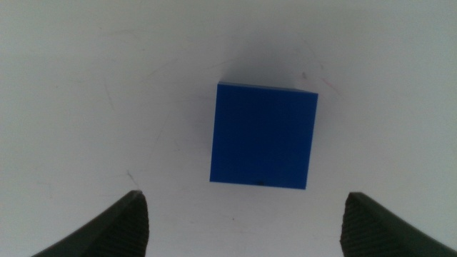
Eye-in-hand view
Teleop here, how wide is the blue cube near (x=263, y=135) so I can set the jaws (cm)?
5.1 centimetres

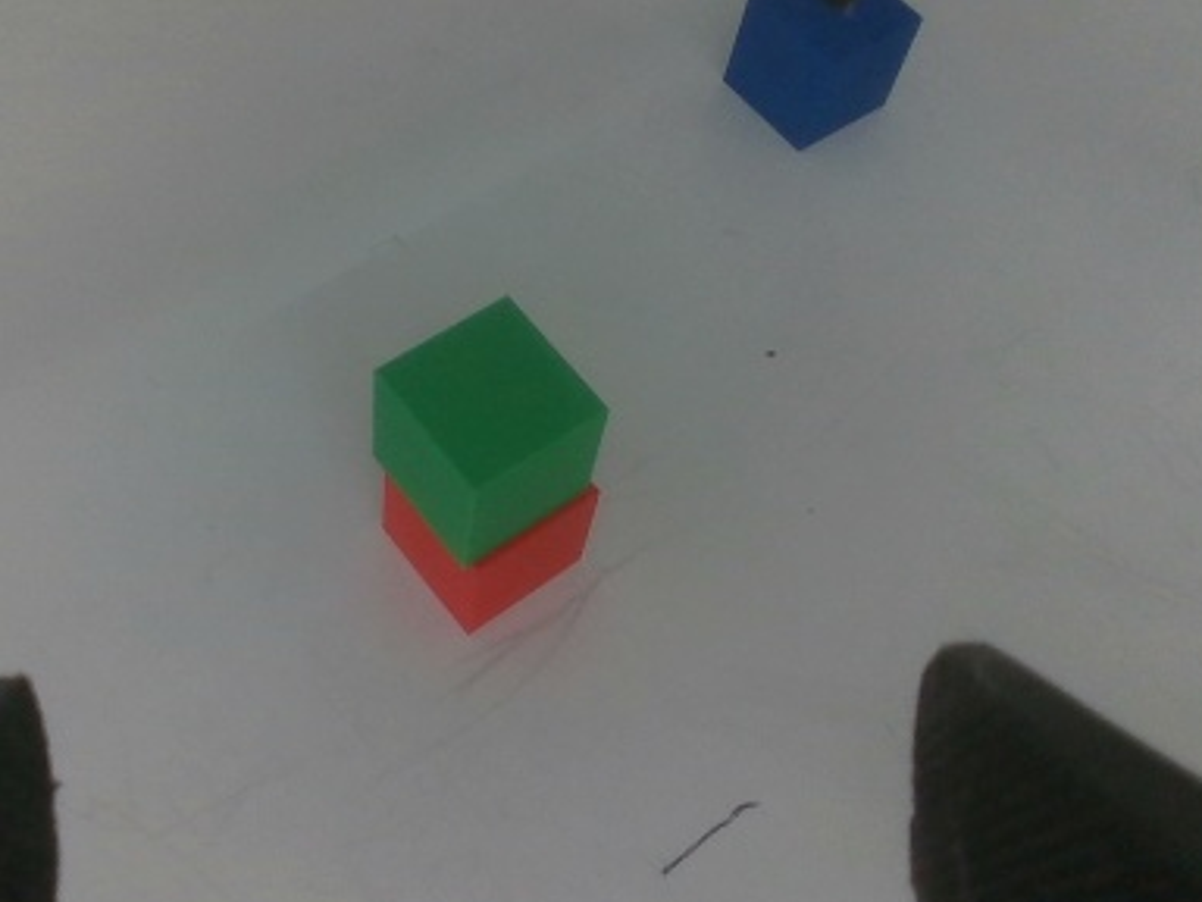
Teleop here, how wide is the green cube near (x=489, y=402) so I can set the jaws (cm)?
6.5 centimetres

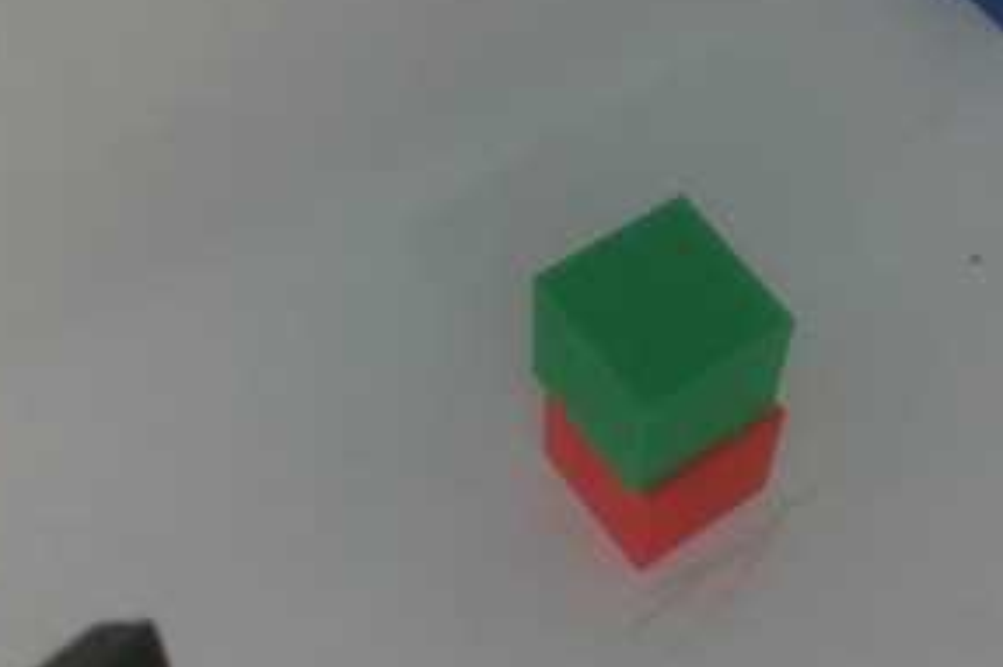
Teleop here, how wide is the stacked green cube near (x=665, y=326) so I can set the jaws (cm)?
6.5 centimetres

